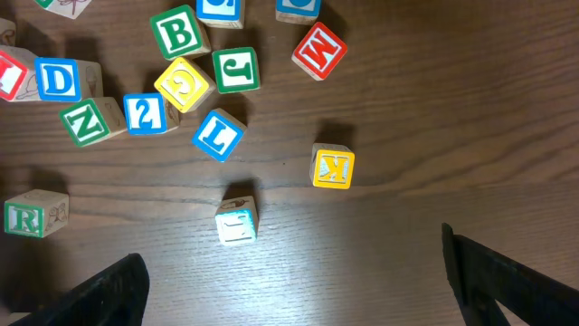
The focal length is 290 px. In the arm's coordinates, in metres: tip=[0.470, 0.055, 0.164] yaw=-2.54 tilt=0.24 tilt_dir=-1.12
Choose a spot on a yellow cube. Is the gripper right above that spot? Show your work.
Yellow cube: at (184, 84)
Where the gripper would land: (280, 164)
Error right in the picture ≈ -0.071 m
Error up in the picture ≈ 0.067 m
Picture right, in the arm's axes = (cos(yaw), sin(yaw)) = (cos(-2.54), sin(-2.54)) = (-0.824, -0.566)
Picture up, in the arm's axes = (-sin(yaw), cos(yaw)) = (0.566, -0.824)
Move = error right × picture right + error up × picture up = -0.071 × (-0.824, -0.566) + 0.067 × (0.566, -0.824) = (0.096, -0.015) m
Goal = tip + move = (0.470, 0.055) + (0.096, -0.015) = (0.566, 0.040) m
Distance to move = √(0.096² + (-0.015)²) = 0.097 m
Lined up (within 0.02 m)? 0.097 ≥ 0.02, so no
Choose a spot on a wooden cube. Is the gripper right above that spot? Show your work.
Wooden cube: at (37, 209)
Where the gripper would land: (280, 164)
Error right in the picture ≈ -0.197 m
Error up in the picture ≈ -0.030 m
Picture right, in the arm's axes = (cos(yaw), sin(yaw)) = (cos(-2.54), sin(-2.54)) = (-0.824, -0.566)
Picture up, in the arm's axes = (-sin(yaw), cos(yaw)) = (0.566, -0.824)
Move = error right × picture right + error up × picture up = -0.197 × (-0.824, -0.566) + (-0.030) × (0.566, -0.824) = (0.145, 0.136) m
Goal = tip + move = (0.470, 0.055) + (0.145, 0.136) = (0.615, 0.191) m
Distance to move = √(0.145² + 0.136²) = 0.199 m
Lined up (within 0.02 m)? 0.199 ≥ 0.02, so no
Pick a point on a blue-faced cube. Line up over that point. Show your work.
Blue-faced cube: at (218, 136)
Where the gripper would land: (280, 164)
Error right in the picture ≈ -0.048 m
Error up in the picture ≈ 0.029 m
Picture right, in the arm's axes = (cos(yaw), sin(yaw)) = (cos(-2.54), sin(-2.54)) = (-0.824, -0.566)
Picture up, in the arm's axes = (-sin(yaw), cos(yaw)) = (0.566, -0.824)
Move = error right × picture right + error up × picture up = -0.048 × (-0.824, -0.566) + 0.029 × (0.566, -0.824) = (0.056, 0.003) m
Goal = tip + move = (0.470, 0.055) + (0.056, 0.003) = (0.526, 0.058) m
Distance to move = √(0.056² + 0.003²) = 0.056 m
Lined up before the move (within 0.02 m)? 0.056 ≥ 0.02, so no
